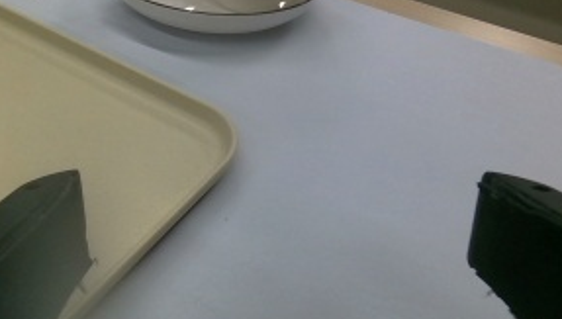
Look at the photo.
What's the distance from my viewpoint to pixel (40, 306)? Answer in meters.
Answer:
Estimated at 0.066 meters.
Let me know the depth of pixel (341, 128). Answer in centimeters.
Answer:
Around 26.5 centimeters.
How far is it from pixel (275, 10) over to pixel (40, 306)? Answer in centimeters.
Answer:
Just about 26.6 centimeters.
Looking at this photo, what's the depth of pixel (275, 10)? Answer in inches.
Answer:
The camera is 11.7 inches from pixel (275, 10).
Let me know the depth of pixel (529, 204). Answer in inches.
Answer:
Pixel (529, 204) sits about 3.3 inches away.
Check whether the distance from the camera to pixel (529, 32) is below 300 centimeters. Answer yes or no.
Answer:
yes
